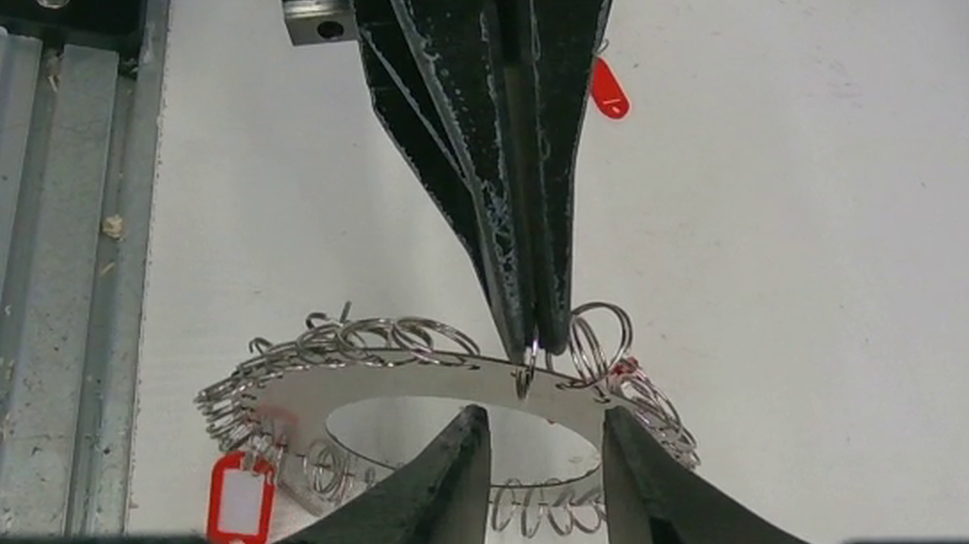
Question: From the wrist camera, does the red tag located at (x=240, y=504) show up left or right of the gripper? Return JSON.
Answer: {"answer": "left"}

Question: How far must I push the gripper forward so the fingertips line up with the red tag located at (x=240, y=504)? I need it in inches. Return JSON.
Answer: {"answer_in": 1.5}

